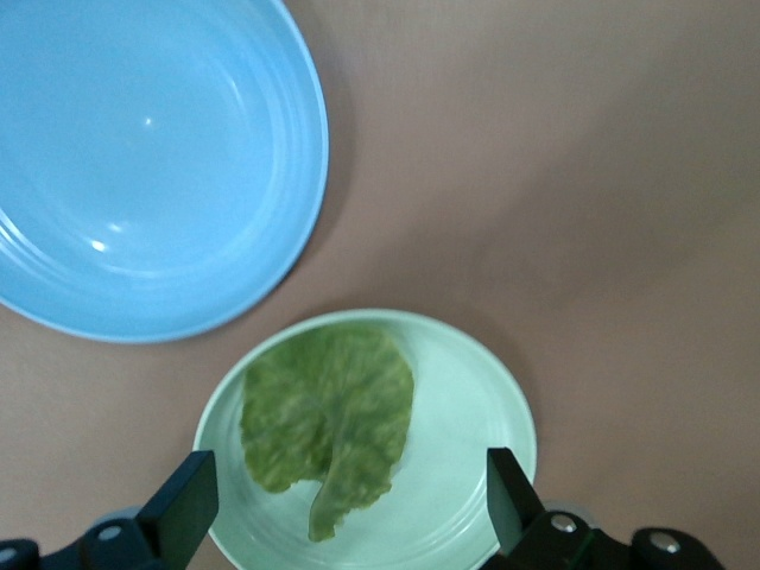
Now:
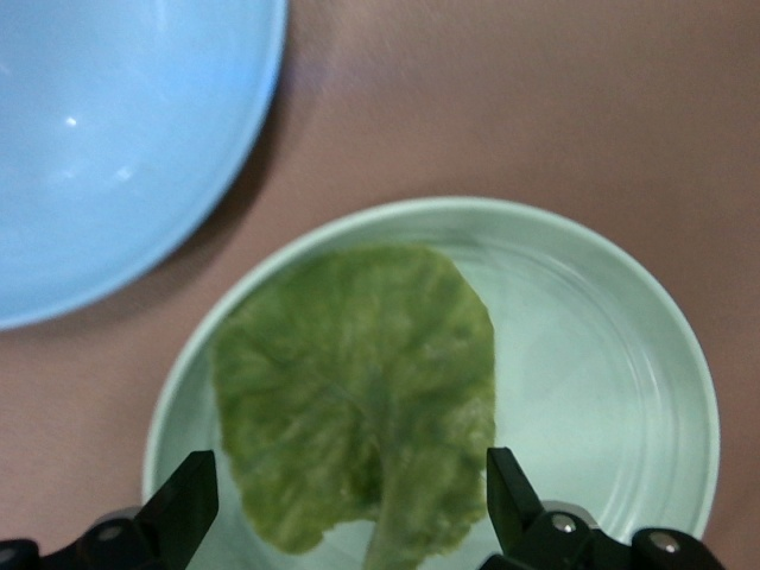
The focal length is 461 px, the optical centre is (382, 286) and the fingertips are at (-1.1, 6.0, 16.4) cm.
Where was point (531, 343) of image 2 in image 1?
[436, 391]
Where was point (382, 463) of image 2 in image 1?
[333, 449]
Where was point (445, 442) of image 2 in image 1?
[373, 443]
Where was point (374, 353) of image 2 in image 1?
[340, 384]
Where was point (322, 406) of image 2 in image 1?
[303, 410]
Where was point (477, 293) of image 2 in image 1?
[407, 361]
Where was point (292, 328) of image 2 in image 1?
[294, 364]
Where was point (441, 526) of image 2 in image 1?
[361, 492]
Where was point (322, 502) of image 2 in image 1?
[293, 466]
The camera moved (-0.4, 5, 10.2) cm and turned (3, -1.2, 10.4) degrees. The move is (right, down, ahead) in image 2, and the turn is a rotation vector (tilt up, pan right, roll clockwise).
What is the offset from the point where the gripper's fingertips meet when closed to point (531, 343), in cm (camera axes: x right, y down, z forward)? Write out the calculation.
Same point in image 1: (436, 391)
Lens distortion: small
With the camera's turn undone = (436, 391) rotated by (-3, 1.2, -10.4) degrees = (467, 404)
Disparity in x = 467 − 531 = -64 px
Pixels from centre = 467 − 382 = 85 px
Depth = (focal length × move right − pixels from centre × move ahead) ÷ disparity = (461 × (-0.4) − 85 × 10.2) ÷ (-64) = (-184.4 − 867) ÷ (-64) = -1051.4 ÷ (-64) = 16.4 cm
Right of the camera = (x − centre x) × depth ÷ focal length = (531 − 382) × 16.4 ÷ 461 = 5.3 cm
Down from the camera = (y − centre y) × depth ÷ focal length = (343 − 286) × 16.4 ÷ 461 = 2.0 cm
Offset = (right, down, depth) − fingertips = (5.3, 2.0, 16.4) − (-1.1, 6.0, 16.4) = (6.4, -4.0, 0.0) cm
Is that point where the fingertips would close? no
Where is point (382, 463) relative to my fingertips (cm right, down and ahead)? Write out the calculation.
Same point in image 1: (333, 449)
Lens distortion: small
With the camera's turn undone = (333, 449) rotated by (-3, 1.2, -10.4) degrees = (375, 482)
Disparity in y = 482 − 463 = 19 px
Pixels from centre = 482 − 286 = 196 px
Depth = (focal length × move down − pixels from centre × move ahead) ÷ disparity = (461 × 5 − 196 × 10.2) ÷ 19 = (2305 − 1999.2) ÷ 19 = 305.8 ÷ 19 = 16.1 cm
Right of the camera = (x − centre x) × depth ÷ focal length = (382 − 382) × 16.1 ÷ 461 = 0.0 cm
Down from the camera = (y − centre y) × depth ÷ focal length = (463 − 286) × 16.1 ÷ 461 = 6.2 cm
Offset = (right, down, depth) − fingertips = (0.0, 6.2, 16.1) − (-1.1, 6.0, 16.4) = (1.1, 0.2, -0.3) cm
Is that point where the fingertips would close? yes
